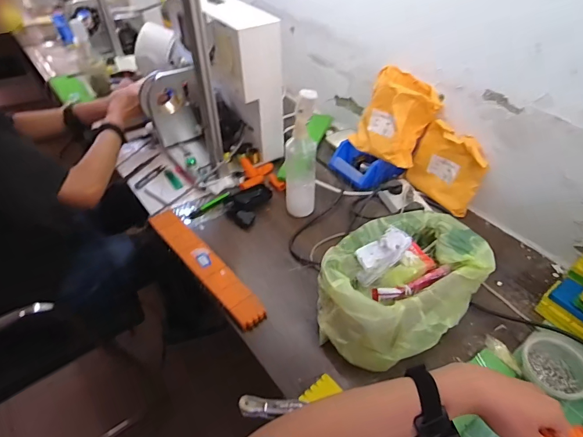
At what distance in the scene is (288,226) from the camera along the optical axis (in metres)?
0.809

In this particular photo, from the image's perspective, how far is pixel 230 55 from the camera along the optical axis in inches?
30.47

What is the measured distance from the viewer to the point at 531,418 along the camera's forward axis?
0.373 metres

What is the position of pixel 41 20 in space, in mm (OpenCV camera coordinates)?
(-1146, -910, 1810)

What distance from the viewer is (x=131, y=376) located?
3.520 ft

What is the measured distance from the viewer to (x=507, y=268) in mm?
699

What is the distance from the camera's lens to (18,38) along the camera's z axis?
168.7 cm

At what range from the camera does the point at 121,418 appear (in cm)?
103.4

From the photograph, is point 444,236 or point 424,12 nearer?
point 444,236

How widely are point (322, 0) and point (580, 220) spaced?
0.956 metres

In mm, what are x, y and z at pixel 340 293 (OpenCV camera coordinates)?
(73, 111, 551)

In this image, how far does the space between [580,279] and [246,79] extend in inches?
28.55

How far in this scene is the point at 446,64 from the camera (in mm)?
998

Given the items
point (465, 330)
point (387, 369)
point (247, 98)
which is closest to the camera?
point (387, 369)

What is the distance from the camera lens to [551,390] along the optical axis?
0.511 m

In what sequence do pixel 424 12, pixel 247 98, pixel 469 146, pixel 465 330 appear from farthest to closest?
pixel 424 12, pixel 247 98, pixel 469 146, pixel 465 330

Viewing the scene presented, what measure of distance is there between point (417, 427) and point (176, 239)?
562 mm

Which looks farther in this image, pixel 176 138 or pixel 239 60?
pixel 176 138

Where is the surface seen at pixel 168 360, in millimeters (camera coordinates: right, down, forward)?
(-372, 431, 1168)

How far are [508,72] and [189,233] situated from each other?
0.808 meters

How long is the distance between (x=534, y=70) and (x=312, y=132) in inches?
21.44

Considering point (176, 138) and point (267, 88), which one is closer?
point (267, 88)

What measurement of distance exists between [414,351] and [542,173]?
1.350 ft
